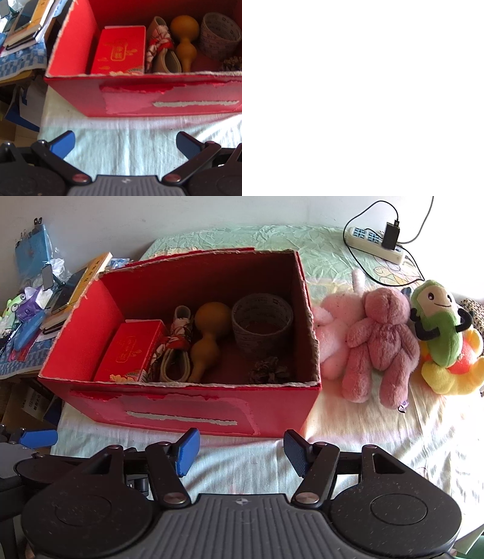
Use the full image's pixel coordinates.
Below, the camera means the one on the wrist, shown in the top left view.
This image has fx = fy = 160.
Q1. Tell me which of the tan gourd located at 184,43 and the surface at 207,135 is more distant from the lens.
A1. As for the tan gourd located at 184,43 and the surface at 207,135, the farther away is the tan gourd located at 184,43.

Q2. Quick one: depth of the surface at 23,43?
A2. The range from the camera to the surface at 23,43 is 39.1 centimetres.

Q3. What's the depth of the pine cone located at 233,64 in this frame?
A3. The pine cone located at 233,64 has a depth from the camera of 20.1 centimetres.

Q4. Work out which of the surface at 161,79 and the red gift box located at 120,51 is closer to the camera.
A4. Comparing the surface at 161,79 with the red gift box located at 120,51, the nearer to the camera is the surface at 161,79.

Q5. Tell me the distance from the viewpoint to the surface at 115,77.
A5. The surface at 115,77 sits 12.8 centimetres from the camera.

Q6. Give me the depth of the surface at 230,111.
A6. Looking through the camera, the surface at 230,111 is about 20.1 centimetres away.

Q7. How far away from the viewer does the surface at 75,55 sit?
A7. The distance between the lens and the surface at 75,55 is 20.3 centimetres.

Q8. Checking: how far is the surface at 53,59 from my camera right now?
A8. From the viewpoint of this photo, the surface at 53,59 is 14.9 centimetres away.

